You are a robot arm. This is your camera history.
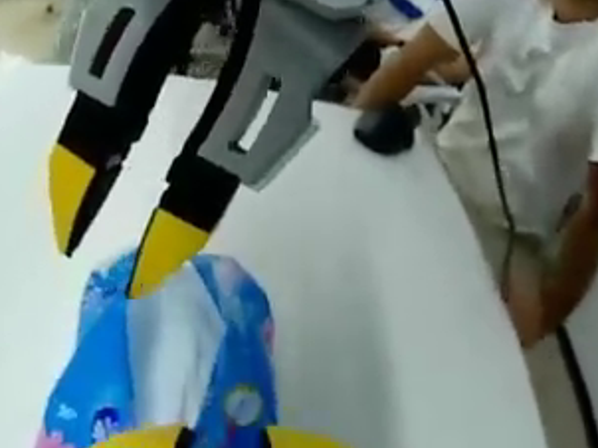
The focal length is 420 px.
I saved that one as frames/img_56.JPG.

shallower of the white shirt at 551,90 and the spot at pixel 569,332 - the white shirt at 551,90
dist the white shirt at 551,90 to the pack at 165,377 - 71.5 cm
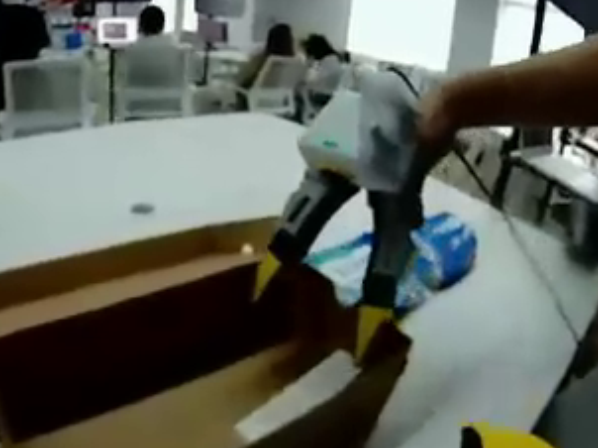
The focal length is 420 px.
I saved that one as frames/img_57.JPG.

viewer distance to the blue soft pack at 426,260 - 53.9 cm
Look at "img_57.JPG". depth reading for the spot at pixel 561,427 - 34.1 cm
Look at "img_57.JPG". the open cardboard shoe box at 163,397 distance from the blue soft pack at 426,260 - 36.9 cm
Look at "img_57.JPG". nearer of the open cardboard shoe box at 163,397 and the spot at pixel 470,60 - the open cardboard shoe box at 163,397
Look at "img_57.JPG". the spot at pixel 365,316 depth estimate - 30.4 cm
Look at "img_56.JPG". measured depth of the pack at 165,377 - 14.7 cm
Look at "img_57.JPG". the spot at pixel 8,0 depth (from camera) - 184.9 cm
